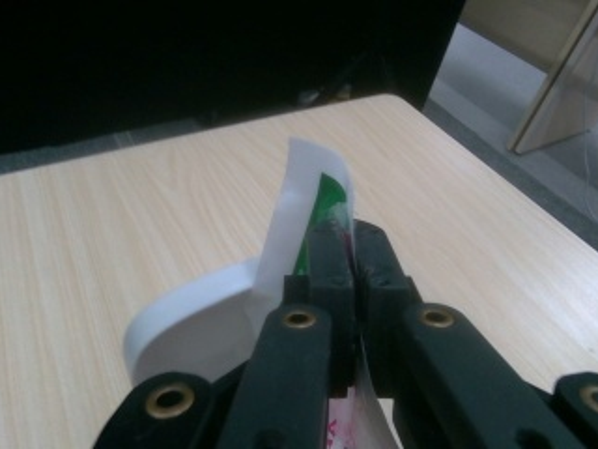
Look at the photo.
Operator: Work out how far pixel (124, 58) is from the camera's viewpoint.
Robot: Approximately 0.796 m.
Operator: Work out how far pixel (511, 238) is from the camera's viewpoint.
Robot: Approximately 0.414 m.
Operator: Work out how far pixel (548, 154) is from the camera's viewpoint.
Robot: Approximately 1.743 m.
